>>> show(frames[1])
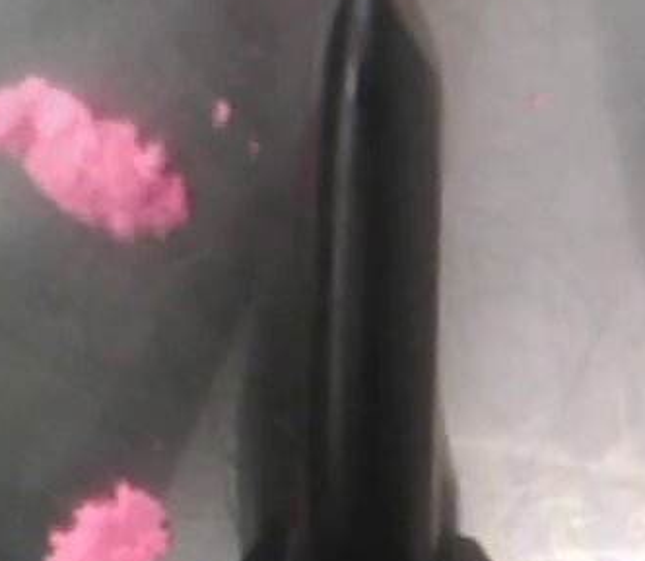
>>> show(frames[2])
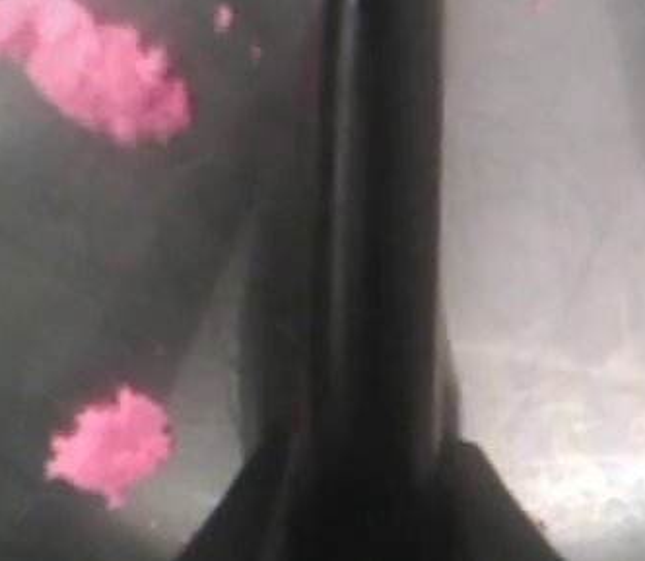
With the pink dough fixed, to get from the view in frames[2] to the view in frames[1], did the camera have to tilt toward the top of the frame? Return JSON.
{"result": "yes"}
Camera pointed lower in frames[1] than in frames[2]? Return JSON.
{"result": "no"}
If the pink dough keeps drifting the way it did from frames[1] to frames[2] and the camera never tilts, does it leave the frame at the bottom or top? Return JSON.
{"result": "top"}
